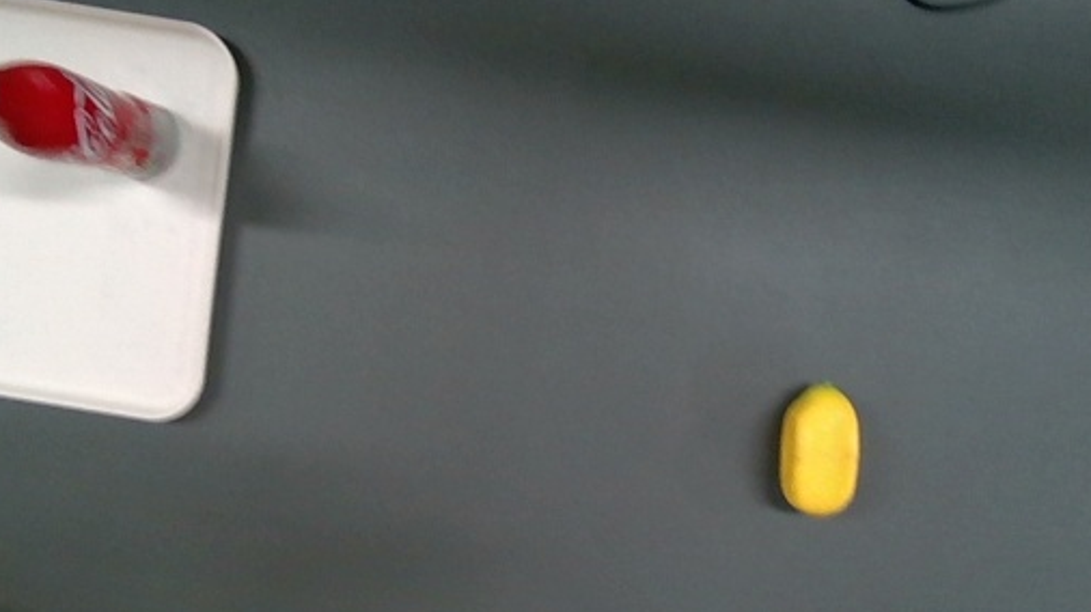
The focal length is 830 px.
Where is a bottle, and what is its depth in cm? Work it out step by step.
Pixel: (44, 108)
Edge pixels: (23, 149), (55, 67)
Apparent size = √((55 - 23)² + (149 - 67)²) = 88 px
Real size ≈ 4.8 cm
Distance = focal length · real size / apparent size = 830 · 4.8 / 88 = 45.3 cm
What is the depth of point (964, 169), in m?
0.560
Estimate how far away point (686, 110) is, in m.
0.556
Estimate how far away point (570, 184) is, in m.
0.561
